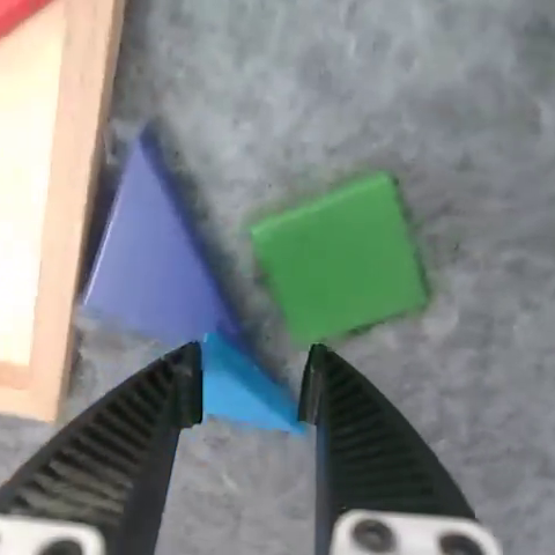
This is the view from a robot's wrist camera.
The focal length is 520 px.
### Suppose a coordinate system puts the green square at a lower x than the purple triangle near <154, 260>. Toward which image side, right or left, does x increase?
left

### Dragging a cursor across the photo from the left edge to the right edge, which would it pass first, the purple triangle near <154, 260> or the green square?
the purple triangle

